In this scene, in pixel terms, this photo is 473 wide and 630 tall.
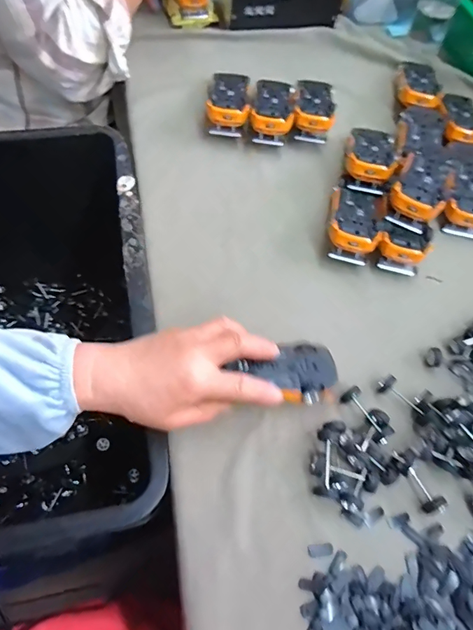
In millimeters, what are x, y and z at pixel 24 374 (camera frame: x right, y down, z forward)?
(-154, 43, 309)

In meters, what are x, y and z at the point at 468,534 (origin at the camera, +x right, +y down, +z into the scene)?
(0.195, 0.185, 0.366)

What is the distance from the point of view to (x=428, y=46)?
68.9 centimetres

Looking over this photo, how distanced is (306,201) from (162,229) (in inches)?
6.92

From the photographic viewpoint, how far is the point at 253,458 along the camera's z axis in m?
0.366

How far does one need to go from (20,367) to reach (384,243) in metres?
0.366

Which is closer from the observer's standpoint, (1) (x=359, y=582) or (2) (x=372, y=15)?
(1) (x=359, y=582)

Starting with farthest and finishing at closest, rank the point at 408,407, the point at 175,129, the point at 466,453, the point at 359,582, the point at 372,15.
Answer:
the point at 372,15 → the point at 175,129 → the point at 408,407 → the point at 466,453 → the point at 359,582

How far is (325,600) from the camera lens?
32.6 cm

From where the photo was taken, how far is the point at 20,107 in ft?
2.087

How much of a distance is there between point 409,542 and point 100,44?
2.099 feet

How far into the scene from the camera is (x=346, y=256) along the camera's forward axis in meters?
0.470

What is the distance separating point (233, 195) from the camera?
1.688ft

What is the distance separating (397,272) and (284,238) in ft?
0.428

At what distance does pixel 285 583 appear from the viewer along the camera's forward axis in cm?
33.2

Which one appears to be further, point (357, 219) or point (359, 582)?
point (357, 219)

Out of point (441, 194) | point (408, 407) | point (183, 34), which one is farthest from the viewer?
point (183, 34)

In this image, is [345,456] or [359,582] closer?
[359,582]

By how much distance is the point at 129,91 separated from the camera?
59.5cm

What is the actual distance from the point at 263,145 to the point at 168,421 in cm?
38.0

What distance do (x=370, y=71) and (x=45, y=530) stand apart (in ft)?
2.435

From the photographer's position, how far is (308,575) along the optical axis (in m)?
0.335

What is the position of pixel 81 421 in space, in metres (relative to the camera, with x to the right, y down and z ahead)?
(-0.232, 0.159, 0.639)
